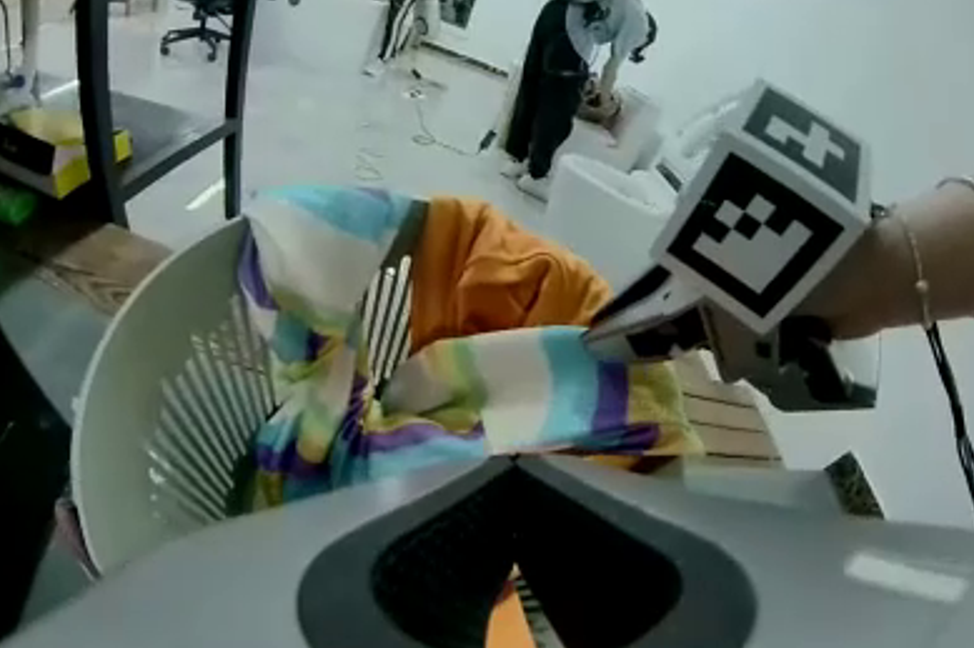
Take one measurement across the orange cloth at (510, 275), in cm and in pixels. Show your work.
Real span ≈ 16.5 cm
Edges: (414, 275), (599, 275)
Apparent span = 599 − 414 = 185 px
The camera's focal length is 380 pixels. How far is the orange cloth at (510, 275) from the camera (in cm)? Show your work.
Distance = focal length × real span / apparent span = 380 × 16.5 / 185 = 33.9 cm
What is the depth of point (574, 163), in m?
1.499
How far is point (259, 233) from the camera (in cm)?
22.3
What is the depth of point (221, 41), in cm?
213.3
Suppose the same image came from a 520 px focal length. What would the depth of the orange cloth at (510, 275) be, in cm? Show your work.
Distance = focal length × real span / apparent span = 520 × 16.5 / 185 = 46.4 cm
